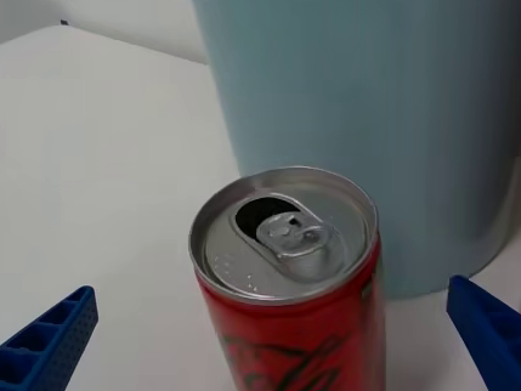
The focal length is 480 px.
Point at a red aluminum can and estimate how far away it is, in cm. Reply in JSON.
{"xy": [292, 327], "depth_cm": 11.4}
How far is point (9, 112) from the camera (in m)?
0.477
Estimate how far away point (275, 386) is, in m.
0.132
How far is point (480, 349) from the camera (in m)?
0.118
